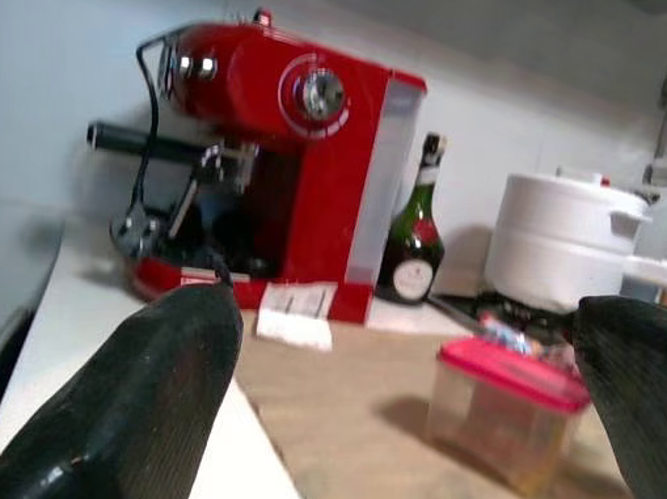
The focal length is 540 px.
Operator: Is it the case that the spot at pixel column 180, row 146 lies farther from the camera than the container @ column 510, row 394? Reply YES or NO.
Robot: YES
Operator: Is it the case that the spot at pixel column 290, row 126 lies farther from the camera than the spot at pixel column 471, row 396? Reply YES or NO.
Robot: YES
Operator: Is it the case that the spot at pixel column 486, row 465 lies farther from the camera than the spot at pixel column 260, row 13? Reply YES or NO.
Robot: NO
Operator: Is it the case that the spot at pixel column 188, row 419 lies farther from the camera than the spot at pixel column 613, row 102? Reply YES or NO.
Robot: NO
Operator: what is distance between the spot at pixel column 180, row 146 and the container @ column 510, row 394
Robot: 402mm
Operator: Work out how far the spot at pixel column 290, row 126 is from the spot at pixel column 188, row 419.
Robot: 442mm
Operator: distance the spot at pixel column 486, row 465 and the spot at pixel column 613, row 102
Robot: 856mm
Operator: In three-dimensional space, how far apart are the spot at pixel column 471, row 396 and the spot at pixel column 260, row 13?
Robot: 439mm
